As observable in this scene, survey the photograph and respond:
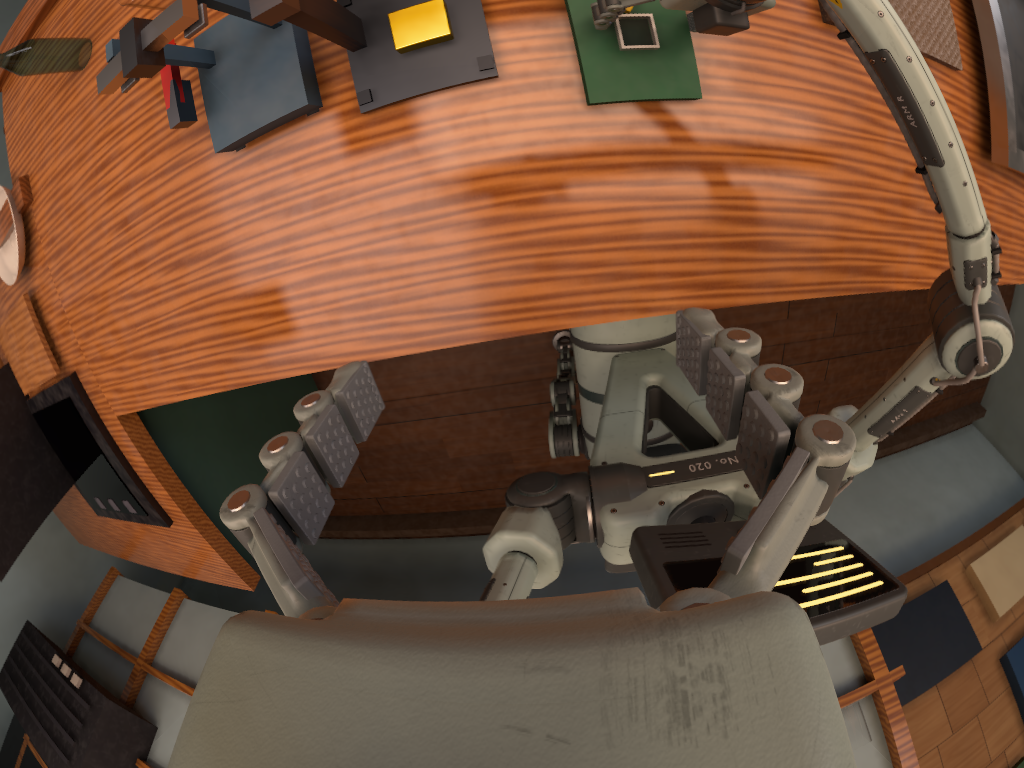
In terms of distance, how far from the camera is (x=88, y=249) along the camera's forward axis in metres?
0.45

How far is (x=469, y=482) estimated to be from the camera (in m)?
1.99

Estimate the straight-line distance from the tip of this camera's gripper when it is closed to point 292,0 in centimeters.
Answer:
32.4

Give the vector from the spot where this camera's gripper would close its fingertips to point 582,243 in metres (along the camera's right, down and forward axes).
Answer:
(0.081, -0.158, 0.310)

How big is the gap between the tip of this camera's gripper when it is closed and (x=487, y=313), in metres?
0.37

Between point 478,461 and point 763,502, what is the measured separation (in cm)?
189.4

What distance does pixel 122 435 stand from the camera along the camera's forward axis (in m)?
0.69

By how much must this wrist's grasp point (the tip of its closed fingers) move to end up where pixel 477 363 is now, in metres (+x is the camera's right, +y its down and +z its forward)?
(-0.142, -0.074, 1.486)

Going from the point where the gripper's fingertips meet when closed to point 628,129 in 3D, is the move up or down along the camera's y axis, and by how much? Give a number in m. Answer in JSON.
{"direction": "up", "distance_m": 0.278}

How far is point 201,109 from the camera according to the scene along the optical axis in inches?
13.93

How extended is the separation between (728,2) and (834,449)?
0.31 m

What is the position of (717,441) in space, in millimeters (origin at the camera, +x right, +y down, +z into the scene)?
(311, 87, 559)

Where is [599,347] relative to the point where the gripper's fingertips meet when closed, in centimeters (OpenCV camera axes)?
(17.5, -6.6, 66.6)

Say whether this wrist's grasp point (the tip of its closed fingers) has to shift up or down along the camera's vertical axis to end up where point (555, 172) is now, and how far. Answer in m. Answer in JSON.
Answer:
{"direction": "up", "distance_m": 0.230}

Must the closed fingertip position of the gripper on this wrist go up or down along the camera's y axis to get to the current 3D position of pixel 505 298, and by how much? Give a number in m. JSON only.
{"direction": "up", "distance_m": 0.098}

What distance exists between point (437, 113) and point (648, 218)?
0.27m

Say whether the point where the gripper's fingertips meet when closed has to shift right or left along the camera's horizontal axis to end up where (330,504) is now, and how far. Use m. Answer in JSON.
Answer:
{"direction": "left", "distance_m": 0.059}

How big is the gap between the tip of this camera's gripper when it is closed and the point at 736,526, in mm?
372

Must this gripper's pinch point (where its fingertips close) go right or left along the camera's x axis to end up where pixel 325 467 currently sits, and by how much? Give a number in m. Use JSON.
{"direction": "left", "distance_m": 0.062}

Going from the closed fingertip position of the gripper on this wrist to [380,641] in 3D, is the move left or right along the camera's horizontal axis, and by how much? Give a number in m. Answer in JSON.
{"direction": "left", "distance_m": 0.019}
